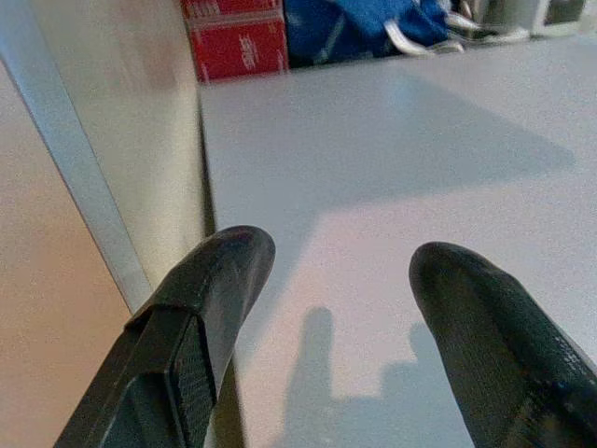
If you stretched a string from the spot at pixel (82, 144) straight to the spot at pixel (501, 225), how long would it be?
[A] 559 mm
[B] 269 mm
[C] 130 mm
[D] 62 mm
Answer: [B]
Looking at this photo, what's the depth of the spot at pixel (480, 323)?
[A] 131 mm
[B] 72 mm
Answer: [B]
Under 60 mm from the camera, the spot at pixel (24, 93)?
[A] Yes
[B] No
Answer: [B]
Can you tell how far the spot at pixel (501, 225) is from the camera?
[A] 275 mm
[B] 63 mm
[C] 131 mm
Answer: [A]
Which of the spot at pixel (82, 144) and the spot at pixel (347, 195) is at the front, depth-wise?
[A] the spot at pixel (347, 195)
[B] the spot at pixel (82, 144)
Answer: [B]
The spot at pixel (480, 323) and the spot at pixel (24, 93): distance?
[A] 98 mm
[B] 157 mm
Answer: [A]
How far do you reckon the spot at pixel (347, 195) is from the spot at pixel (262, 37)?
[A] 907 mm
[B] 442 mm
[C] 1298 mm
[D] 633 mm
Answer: [B]
